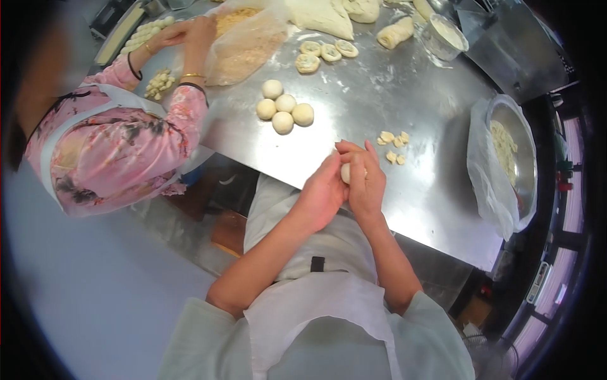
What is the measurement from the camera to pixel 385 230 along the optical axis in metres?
0.329

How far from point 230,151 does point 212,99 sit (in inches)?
6.05

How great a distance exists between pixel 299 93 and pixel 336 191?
23.8 centimetres

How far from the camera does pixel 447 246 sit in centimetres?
39.6

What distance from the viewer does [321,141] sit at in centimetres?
41.0

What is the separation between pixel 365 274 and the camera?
1.258ft

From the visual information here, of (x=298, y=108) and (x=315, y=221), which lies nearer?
(x=315, y=221)

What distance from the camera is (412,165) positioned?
402 mm

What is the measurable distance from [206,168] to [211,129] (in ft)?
0.779

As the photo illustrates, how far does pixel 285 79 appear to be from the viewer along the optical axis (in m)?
0.413

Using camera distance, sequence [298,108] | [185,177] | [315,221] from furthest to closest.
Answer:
[185,177]
[298,108]
[315,221]

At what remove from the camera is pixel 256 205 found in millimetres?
553

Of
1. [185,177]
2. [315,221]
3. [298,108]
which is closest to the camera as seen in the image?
[315,221]

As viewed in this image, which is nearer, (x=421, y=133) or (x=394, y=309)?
(x=394, y=309)

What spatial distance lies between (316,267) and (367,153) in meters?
0.228

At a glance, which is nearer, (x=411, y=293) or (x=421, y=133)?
(x=411, y=293)

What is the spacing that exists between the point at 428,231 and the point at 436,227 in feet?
0.089

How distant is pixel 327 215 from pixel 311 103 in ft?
0.830

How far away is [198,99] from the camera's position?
0.298 metres

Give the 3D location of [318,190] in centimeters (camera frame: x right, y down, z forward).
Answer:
(2.7, 0.8, 29.1)

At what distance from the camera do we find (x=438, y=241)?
1.302 feet

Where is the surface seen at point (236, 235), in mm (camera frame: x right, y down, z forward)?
(-202, 162, 584)

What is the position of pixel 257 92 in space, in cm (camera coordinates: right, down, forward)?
(-10.1, -21.8, 41.5)
